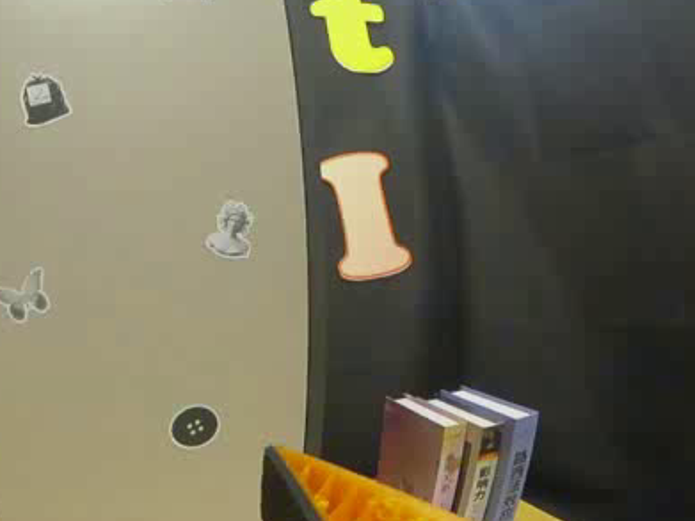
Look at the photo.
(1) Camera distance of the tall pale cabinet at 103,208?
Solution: Approximately 404 mm
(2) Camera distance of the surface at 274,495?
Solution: Approximately 145 mm
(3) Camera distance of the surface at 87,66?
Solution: Approximately 396 mm
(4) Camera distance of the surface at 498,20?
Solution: Approximately 1103 mm
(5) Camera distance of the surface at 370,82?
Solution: Approximately 1083 mm
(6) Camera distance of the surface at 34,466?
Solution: Approximately 380 mm
